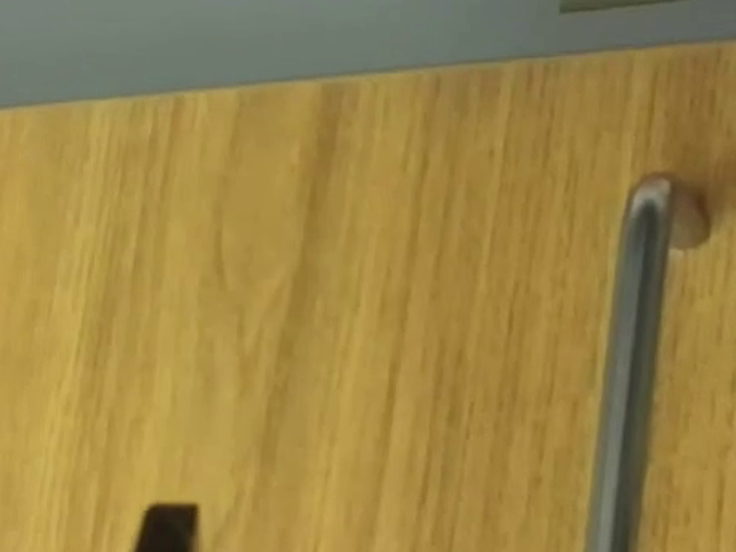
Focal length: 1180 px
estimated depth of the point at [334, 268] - 26 centimetres.
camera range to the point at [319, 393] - 26 centimetres.
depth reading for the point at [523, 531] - 23 centimetres.
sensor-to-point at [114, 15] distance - 87 centimetres.
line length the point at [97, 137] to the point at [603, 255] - 14 centimetres.
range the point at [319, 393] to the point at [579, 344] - 6 centimetres.
